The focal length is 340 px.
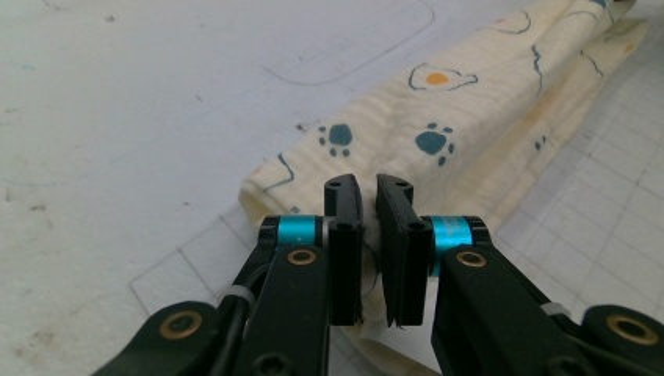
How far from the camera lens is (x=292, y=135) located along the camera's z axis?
0.553ft

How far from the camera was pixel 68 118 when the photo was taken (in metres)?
0.16

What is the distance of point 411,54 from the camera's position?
21.8 cm

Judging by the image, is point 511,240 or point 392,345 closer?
point 392,345

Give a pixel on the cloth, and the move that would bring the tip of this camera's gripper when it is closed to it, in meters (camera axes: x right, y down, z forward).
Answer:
(439,124), offset (0.029, -0.031, 0.010)

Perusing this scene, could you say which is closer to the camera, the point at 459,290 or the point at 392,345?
the point at 459,290

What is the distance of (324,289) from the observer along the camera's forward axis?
0.197 ft

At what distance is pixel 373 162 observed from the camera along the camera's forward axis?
0.398ft

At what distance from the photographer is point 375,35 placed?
0.749ft

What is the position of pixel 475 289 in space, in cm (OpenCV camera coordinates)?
(2.5, 1.8, 6.0)

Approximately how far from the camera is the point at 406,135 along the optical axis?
12.0 cm

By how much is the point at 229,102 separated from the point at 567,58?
7.28 inches

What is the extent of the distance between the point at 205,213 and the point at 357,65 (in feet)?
0.42

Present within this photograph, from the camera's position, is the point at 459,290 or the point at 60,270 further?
the point at 60,270

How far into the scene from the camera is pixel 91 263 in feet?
0.41

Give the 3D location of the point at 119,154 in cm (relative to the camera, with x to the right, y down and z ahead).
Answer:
(-9.7, -1.5, 15.3)

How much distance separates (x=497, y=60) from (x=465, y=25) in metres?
0.09

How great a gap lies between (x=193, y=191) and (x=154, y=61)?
3.89 inches
